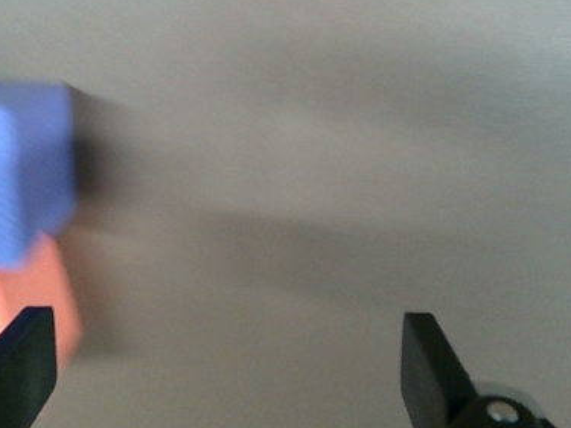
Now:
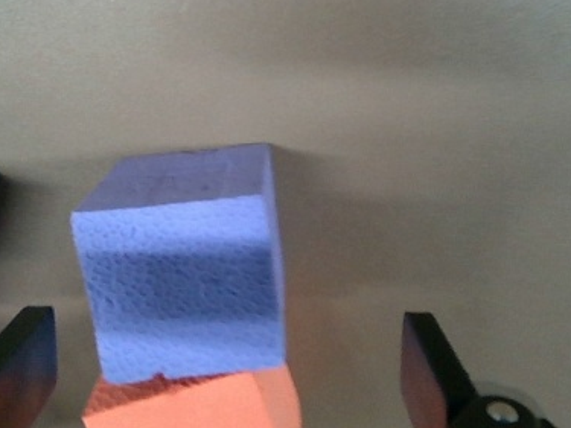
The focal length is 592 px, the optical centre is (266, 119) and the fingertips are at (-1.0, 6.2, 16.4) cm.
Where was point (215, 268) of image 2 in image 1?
out of view
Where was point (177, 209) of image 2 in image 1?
out of view
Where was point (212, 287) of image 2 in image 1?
out of view
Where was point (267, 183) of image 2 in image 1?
[41, 110]
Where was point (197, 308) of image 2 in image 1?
out of view
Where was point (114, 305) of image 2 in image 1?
out of view
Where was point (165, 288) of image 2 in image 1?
out of view
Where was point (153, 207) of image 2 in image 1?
out of view
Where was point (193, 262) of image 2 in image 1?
out of view
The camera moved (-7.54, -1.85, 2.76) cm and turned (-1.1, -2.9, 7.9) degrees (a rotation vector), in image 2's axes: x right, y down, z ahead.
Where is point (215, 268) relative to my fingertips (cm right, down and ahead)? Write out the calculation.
In image 1: out of view, so can't triangulate
Depth by eye ≈ 18.1 cm
Right of the camera = (x - centre x) × depth / focal length = (215 - 266) × 18.1 / 592 = -1.6 cm
Down from the camera = (y - centre y) × depth / focal length = (268 - 119) × 18.1 / 592 = 4.6 cm
From the fingertips = (right, down, depth) - fingertips = (-1.6, 4.6, 18.1) - (-1.0, 6.2, 16.4) = (-0.6, -1.6, 1.7) cm
Between the fingers? no
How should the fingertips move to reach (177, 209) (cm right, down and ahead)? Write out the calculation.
In image 1: out of view, so can't triangulate
Depth by eye ≈ 17.7 cm
Right of the camera = (x - centre x) × depth / focal length = (177 - 266) × 17.7 / 592 = -2.7 cm
Down from the camera = (y - centre y) × depth / focal length = (209 - 119) × 17.7 / 592 = 2.7 cm
From the fingertips = (right, down, depth) - fingertips = (-2.7, 2.7, 17.7) - (-1.0, 6.2, 16.4) = (-1.7, -3.5, 1.3) cm
Between the fingers? no
